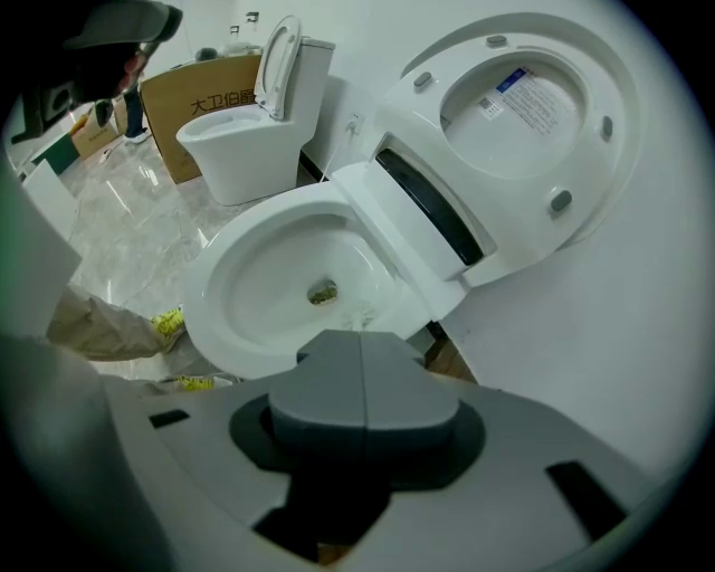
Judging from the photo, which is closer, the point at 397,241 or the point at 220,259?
the point at 220,259

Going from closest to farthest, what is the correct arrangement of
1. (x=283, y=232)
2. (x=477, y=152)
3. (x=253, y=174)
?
1. (x=477, y=152)
2. (x=283, y=232)
3. (x=253, y=174)

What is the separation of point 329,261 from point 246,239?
25.0cm

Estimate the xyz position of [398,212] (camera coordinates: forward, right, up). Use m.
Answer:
(0.314, 0.082, 0.141)

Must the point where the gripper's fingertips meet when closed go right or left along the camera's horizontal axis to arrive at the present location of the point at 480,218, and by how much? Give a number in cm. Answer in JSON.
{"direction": "right", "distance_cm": 20.3}

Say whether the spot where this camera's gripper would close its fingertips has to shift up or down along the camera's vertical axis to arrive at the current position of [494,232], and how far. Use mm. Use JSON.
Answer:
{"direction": "up", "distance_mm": 133}

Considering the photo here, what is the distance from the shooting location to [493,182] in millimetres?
182

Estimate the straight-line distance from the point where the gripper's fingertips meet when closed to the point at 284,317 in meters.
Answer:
0.35

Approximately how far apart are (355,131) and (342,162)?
17.0 centimetres

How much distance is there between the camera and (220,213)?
2.187 feet

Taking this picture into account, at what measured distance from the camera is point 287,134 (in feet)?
1.75

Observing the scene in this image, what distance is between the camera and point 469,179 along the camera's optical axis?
0.672ft

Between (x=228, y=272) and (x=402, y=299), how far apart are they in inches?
13.11

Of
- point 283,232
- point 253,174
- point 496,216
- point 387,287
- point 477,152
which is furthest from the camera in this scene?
point 253,174

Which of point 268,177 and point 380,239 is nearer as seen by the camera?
point 380,239

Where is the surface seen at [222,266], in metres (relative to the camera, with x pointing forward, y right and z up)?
(0.244, -0.229, 0.030)

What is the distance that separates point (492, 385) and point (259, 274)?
1.02 metres

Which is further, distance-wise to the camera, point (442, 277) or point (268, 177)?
point (268, 177)

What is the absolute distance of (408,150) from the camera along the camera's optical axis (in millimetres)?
267

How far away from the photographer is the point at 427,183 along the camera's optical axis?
0.28 meters

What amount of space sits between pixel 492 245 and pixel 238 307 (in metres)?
0.48

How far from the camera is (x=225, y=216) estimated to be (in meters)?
0.67

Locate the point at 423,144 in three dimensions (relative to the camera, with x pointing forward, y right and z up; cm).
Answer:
(22.9, 11.5, 23.9)

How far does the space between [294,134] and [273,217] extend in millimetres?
562

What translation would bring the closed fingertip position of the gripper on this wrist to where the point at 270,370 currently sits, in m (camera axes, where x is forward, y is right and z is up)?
(0.103, -0.115, -0.070)

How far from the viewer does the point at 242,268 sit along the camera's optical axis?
30.7cm

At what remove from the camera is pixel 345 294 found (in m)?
0.51
